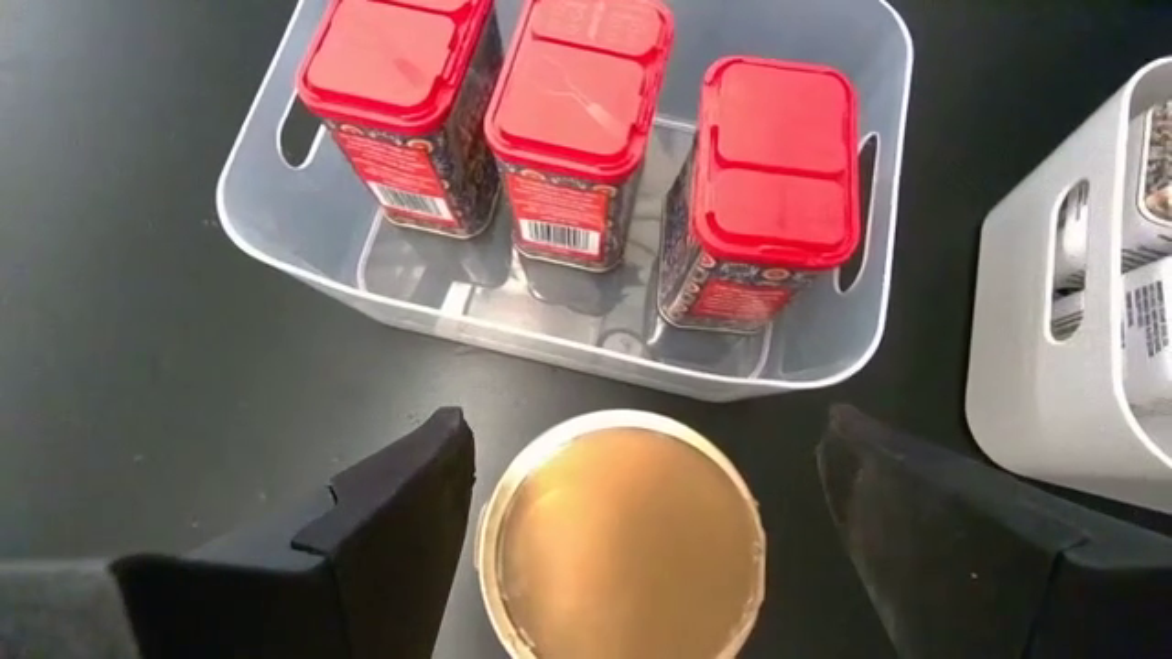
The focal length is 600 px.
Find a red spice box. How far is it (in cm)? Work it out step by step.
Pixel: (572, 110)
Endpoints: (490, 105), (647, 142)
Size in the image = sqrt((647 - 490)^2 + (142 - 105)^2) = 161 px
True size: about 4.8 cm
Depth = focal length * true size / size in the image = 600 * 4.8 / 161 = 17.9 cm
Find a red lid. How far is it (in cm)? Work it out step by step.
Pixel: (775, 183)
Endpoints: (695, 156), (858, 170)
Size in the image = sqrt((858 - 695)^2 + (170 - 156)^2) = 164 px
True size: about 4.7 cm
Depth = focal length * true size / size in the image = 600 * 4.7 / 164 = 17.2 cm
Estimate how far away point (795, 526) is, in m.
0.230
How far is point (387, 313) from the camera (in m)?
0.214
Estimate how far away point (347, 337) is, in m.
0.245
